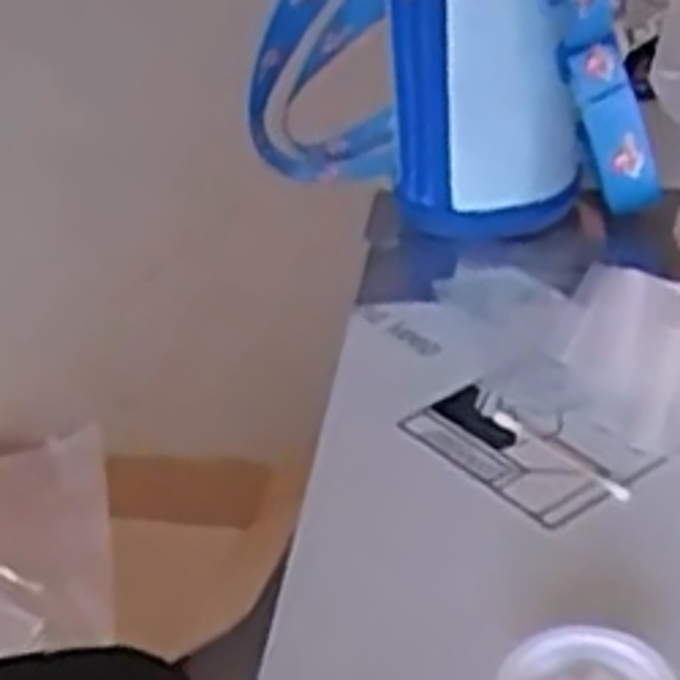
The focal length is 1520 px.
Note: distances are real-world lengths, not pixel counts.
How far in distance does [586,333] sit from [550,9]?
0.535ft

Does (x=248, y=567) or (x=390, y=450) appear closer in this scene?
(x=390, y=450)

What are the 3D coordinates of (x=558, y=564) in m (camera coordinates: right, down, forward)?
(0.079, 0.081, 0.551)

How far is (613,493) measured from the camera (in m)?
0.581

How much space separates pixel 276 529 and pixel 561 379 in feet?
2.218

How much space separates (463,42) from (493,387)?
175 millimetres

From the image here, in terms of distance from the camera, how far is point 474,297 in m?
0.704

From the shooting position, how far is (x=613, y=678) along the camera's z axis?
0.472 m

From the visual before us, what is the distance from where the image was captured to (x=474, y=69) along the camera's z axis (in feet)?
2.355

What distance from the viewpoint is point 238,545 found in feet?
4.251

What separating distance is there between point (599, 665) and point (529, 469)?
5.45 inches

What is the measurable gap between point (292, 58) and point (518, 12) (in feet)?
0.542

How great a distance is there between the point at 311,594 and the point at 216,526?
2.477ft

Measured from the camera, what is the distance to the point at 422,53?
0.725 metres

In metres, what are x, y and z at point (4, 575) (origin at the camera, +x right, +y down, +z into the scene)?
(-0.232, 0.162, 1.083)

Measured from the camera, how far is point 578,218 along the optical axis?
2.602 feet

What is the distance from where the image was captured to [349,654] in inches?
20.98

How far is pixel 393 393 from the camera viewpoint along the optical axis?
0.655 meters

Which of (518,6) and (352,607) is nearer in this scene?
(352,607)

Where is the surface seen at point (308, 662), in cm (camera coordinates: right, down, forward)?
(-1.0, 11.1, 53.2)

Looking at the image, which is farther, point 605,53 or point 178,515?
point 178,515

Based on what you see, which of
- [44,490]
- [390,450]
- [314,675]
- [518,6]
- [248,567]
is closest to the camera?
[314,675]

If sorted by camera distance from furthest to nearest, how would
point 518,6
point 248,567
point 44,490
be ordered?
1. point 248,567
2. point 44,490
3. point 518,6
